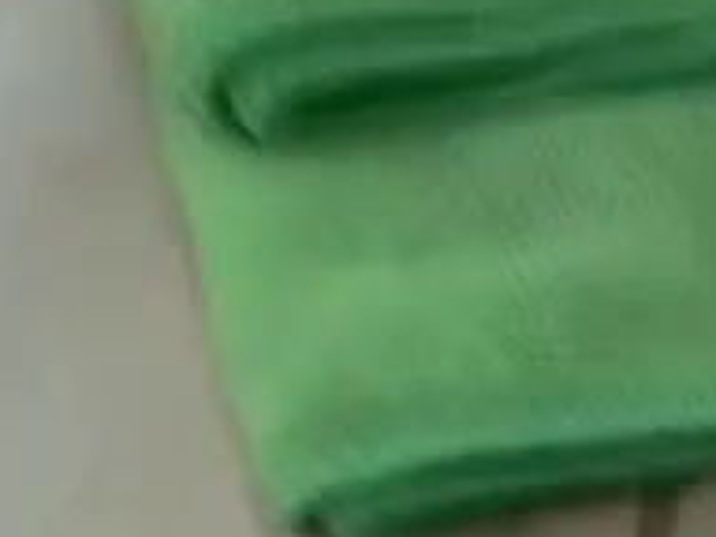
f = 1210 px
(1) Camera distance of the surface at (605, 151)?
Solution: About 12.5 centimetres from the camera.
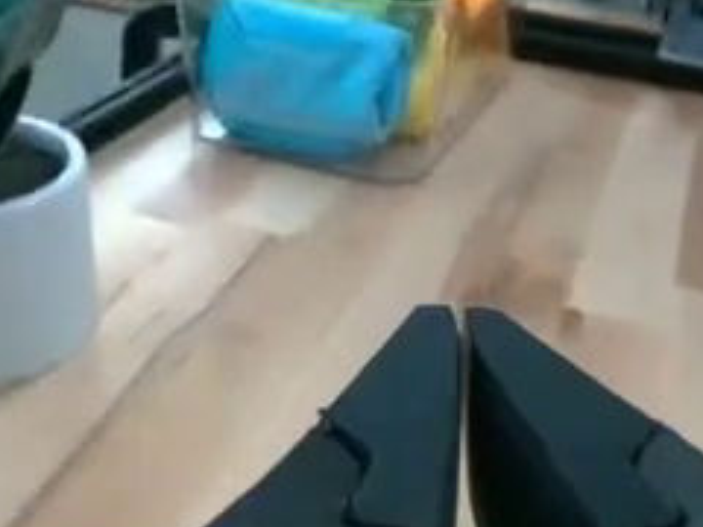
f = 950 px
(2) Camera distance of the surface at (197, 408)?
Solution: About 35.3 centimetres from the camera.
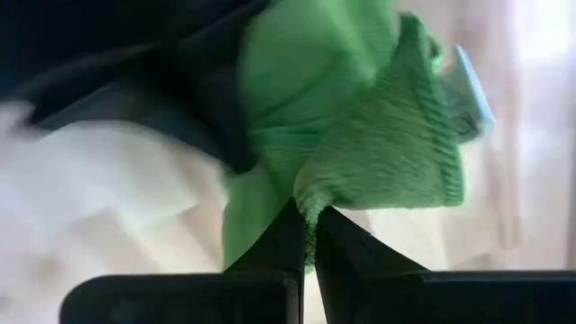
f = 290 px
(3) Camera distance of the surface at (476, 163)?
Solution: About 18.1 centimetres from the camera.
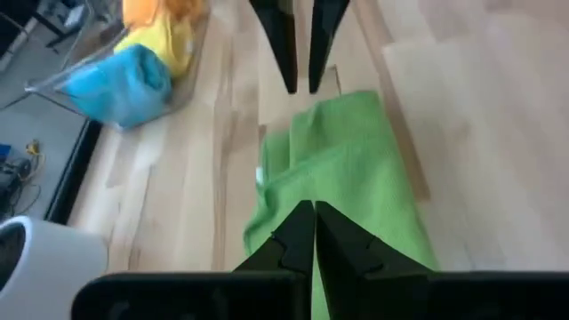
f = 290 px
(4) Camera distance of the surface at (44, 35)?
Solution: About 397.5 centimetres from the camera.
